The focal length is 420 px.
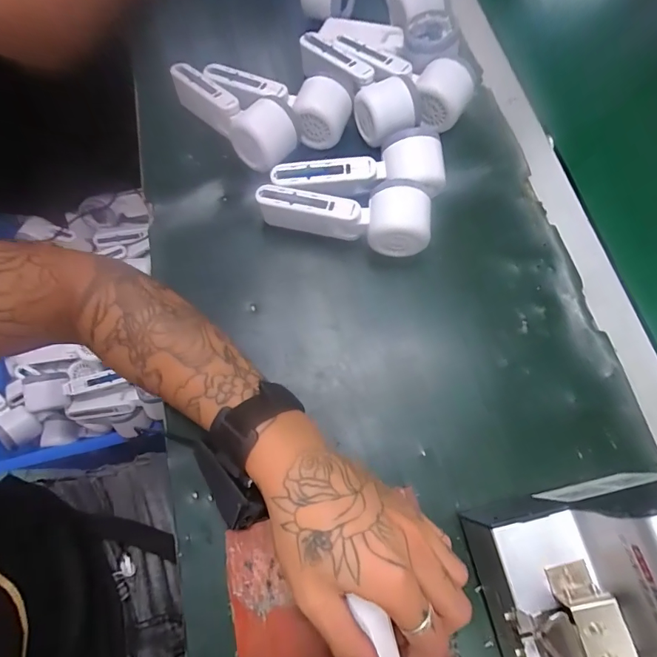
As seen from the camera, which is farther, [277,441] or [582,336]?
[582,336]

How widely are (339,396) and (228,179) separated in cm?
25.0

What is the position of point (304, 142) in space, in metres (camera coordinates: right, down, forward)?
(-0.026, -0.200, 0.448)

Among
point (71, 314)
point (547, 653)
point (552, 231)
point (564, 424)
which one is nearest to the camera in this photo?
point (547, 653)

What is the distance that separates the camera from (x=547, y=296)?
39.5 centimetres

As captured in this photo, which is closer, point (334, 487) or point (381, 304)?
point (334, 487)

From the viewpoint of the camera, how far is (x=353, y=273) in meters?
0.408

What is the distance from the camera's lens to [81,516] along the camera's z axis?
1.405ft

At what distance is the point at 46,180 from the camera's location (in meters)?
0.686

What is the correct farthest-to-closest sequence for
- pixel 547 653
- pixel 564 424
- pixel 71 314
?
pixel 564 424, pixel 71 314, pixel 547 653

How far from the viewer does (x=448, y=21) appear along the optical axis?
433mm

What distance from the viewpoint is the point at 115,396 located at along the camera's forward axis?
0.625m

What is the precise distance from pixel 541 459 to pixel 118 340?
359 mm

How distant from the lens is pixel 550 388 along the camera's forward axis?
1.221 ft

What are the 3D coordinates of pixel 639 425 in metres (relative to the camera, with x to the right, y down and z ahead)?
(0.265, 0.082, 0.356)

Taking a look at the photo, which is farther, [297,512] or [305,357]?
[305,357]

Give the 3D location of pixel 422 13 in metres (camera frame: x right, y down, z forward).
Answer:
(0.100, -0.332, 0.440)

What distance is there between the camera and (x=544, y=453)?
358mm

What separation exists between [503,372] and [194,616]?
0.324 metres

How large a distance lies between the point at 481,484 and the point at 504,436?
46 millimetres

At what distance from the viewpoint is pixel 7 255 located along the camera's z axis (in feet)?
0.950

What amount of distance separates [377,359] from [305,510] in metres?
0.170

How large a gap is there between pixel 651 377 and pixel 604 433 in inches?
2.87
